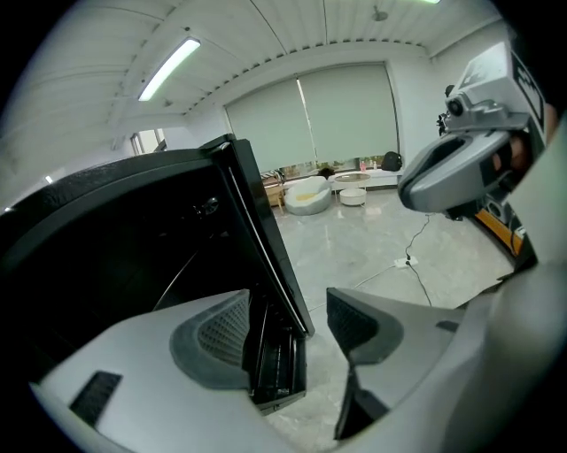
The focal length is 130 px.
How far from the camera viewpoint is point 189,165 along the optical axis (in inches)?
5.98

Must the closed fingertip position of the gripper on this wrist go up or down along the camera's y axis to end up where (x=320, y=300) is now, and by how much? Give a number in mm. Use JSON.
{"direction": "down", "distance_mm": 526}

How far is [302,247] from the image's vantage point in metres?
1.556

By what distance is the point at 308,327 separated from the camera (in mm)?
657

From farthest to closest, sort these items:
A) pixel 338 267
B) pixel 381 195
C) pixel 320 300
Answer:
pixel 381 195
pixel 338 267
pixel 320 300

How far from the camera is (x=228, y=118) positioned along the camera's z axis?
247.6 cm

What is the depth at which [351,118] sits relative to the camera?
1989 mm

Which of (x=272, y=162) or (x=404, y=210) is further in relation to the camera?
(x=272, y=162)

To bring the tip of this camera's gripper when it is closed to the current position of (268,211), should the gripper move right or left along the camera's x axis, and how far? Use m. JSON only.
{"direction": "left", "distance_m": 0.047}

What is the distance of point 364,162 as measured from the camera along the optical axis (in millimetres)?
2418

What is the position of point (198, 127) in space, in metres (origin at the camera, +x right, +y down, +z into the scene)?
(-2.141, -2.459, 2.543)

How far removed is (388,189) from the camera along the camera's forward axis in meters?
2.285

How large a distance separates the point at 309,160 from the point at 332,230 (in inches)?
69.92

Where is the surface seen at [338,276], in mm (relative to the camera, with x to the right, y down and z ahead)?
(471, 440, 1088)

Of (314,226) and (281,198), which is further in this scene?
(281,198)

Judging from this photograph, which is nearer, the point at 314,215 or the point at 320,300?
the point at 320,300

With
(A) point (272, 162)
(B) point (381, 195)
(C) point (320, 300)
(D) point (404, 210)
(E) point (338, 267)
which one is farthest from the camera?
(A) point (272, 162)

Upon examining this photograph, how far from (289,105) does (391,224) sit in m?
2.774

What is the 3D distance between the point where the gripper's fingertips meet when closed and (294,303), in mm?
450

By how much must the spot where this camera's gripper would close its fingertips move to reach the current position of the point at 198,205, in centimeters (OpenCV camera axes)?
(-17.7, -9.4, 12.3)

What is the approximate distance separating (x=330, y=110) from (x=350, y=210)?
197.0cm

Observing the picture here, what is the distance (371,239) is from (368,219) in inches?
16.98

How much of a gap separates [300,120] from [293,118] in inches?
6.09

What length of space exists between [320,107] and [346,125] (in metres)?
0.615

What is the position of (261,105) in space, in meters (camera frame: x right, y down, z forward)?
(-0.485, -2.527, 2.216)

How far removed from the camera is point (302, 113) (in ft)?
7.104

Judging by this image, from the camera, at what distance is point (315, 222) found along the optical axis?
76.85 inches
